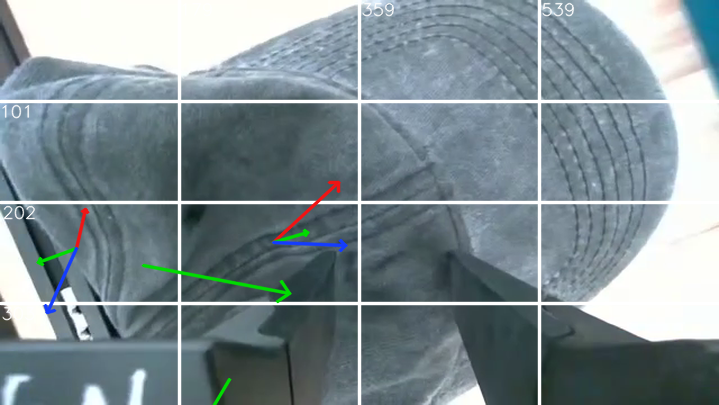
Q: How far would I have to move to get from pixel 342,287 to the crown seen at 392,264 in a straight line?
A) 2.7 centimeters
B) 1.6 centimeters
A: B
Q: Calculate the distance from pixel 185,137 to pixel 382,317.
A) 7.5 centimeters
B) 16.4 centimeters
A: A
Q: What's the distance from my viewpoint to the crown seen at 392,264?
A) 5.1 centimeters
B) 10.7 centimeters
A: B
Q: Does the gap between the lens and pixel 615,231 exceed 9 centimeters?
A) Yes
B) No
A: A
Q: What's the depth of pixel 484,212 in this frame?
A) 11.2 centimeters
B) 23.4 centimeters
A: A
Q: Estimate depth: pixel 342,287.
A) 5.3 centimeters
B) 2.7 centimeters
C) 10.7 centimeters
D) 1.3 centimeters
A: C
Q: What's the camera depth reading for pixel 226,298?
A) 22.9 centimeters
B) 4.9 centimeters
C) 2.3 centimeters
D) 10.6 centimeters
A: D
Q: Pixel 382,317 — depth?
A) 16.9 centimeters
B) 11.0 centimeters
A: B
